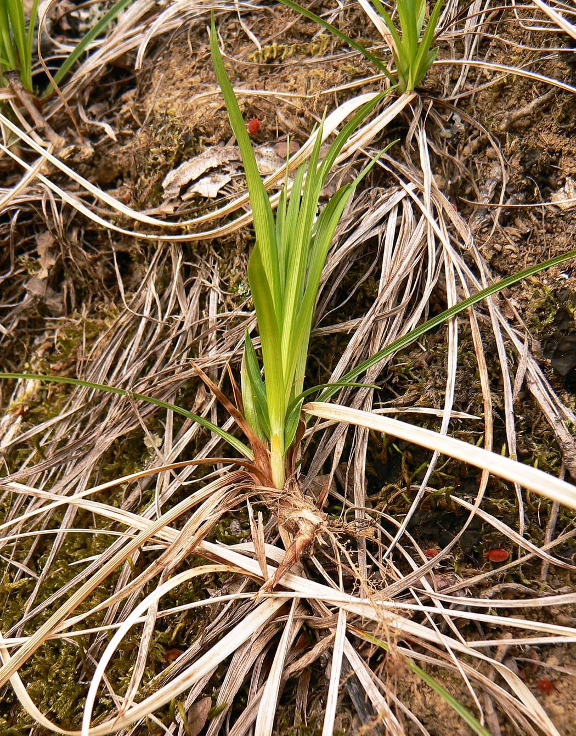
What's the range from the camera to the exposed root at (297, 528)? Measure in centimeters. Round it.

Somewhere near 20 cm.

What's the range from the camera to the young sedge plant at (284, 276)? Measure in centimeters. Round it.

Somewhere near 20 cm.

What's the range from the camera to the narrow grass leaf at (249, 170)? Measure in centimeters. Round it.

Somewhere near 19 cm.

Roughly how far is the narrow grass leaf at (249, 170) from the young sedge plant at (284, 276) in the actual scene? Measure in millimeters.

35 mm or so.

